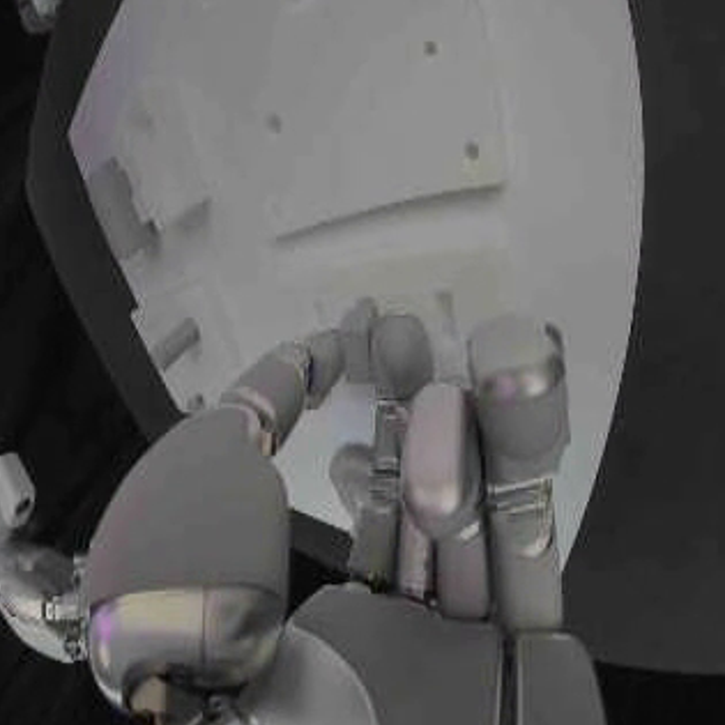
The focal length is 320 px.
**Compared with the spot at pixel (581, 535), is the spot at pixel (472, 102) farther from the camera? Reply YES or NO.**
NO

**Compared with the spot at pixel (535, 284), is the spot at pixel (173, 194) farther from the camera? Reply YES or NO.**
YES

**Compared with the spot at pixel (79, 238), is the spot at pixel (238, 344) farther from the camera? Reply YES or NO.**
NO

